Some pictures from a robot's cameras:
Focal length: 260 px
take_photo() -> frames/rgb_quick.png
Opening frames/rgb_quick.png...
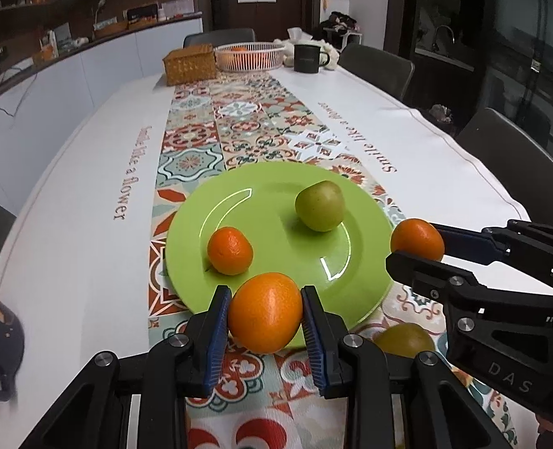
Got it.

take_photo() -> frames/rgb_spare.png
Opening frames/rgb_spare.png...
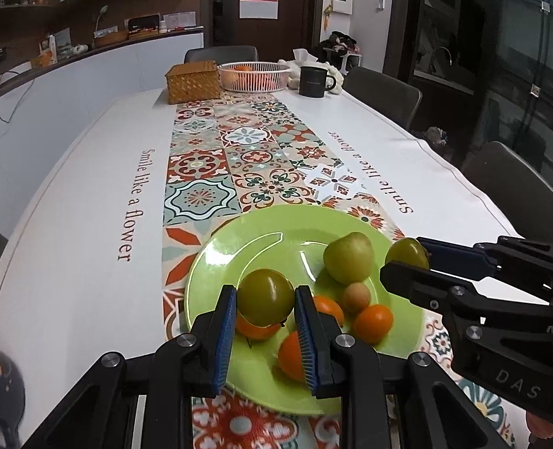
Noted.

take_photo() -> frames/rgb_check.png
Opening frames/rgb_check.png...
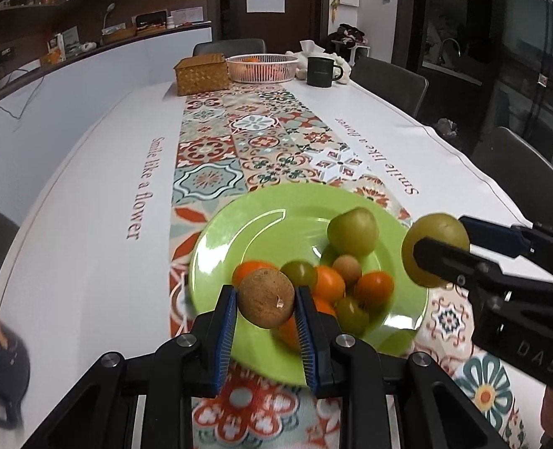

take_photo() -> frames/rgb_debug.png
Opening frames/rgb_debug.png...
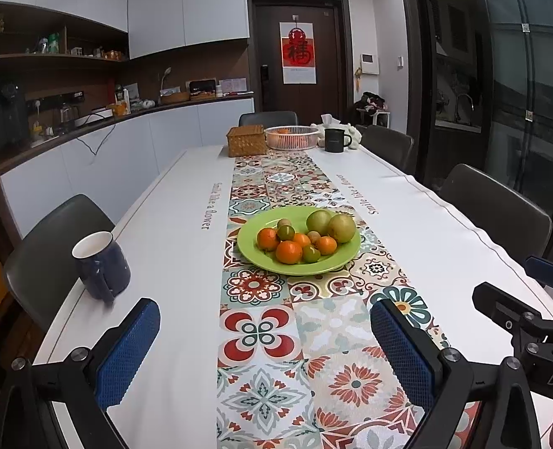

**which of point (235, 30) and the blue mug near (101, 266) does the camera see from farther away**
point (235, 30)

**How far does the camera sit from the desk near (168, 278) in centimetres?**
39.3 cm

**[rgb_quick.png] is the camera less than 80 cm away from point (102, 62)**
nope

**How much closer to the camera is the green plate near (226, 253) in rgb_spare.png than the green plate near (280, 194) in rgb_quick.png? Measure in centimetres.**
4.7 cm

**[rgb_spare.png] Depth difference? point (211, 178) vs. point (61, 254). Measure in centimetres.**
13.0 cm

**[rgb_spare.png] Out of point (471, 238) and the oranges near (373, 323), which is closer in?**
the oranges near (373, 323)

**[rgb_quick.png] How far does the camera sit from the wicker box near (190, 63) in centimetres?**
63.1 cm

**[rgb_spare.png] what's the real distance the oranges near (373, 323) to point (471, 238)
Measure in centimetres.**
26.2 cm

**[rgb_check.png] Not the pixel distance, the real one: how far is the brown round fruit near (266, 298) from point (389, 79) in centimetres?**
86.4 cm

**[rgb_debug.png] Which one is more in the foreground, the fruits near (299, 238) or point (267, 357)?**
point (267, 357)

